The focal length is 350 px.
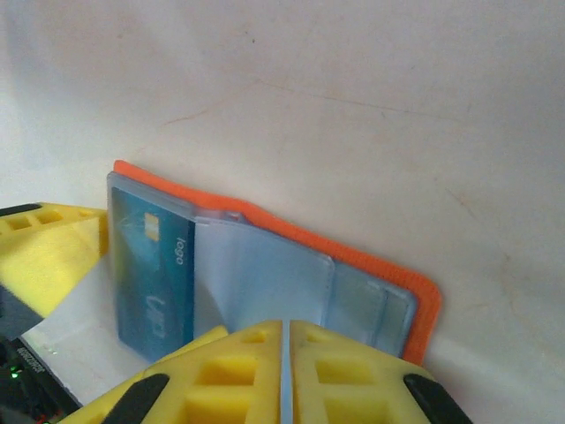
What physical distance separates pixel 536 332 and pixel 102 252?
184 millimetres

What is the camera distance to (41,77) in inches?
7.80

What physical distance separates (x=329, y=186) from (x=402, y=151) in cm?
2.4

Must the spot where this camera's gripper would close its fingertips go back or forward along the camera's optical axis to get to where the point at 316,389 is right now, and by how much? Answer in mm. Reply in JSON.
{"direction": "back", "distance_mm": 34}

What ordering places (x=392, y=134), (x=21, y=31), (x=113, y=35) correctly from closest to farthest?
(x=392, y=134) → (x=113, y=35) → (x=21, y=31)

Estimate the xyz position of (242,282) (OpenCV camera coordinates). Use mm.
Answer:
(-14, 25, 125)

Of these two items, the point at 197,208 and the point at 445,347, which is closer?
the point at 445,347

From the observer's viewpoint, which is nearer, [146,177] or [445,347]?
[445,347]

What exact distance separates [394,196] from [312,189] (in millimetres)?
26

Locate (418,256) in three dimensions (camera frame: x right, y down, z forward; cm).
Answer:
(3.8, 1.2, 9.6)

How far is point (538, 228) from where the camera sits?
79 mm

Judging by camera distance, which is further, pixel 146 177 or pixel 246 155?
pixel 146 177

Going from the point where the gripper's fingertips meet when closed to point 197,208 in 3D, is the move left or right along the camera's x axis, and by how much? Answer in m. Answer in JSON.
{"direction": "left", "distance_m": 0.033}

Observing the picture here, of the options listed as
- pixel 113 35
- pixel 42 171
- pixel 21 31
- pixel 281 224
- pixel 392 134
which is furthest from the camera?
pixel 42 171

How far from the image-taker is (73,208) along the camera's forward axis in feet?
0.568

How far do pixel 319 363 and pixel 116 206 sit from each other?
0.394ft

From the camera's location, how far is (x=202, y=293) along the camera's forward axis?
137 millimetres

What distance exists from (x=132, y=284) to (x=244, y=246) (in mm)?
73

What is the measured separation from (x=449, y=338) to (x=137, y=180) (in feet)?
0.441

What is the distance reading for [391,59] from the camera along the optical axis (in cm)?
8.9

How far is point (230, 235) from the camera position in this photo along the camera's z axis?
12.3cm

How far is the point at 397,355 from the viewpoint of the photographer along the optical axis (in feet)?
0.331

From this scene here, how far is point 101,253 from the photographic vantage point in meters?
0.180

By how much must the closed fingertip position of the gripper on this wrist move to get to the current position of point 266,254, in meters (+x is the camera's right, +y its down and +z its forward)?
(-0.006, -0.019, 0.023)

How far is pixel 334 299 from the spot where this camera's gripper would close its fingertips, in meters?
0.021

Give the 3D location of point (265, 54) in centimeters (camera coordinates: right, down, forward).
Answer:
(-0.5, -5.0, 11.0)

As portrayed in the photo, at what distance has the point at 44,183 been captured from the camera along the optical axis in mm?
229
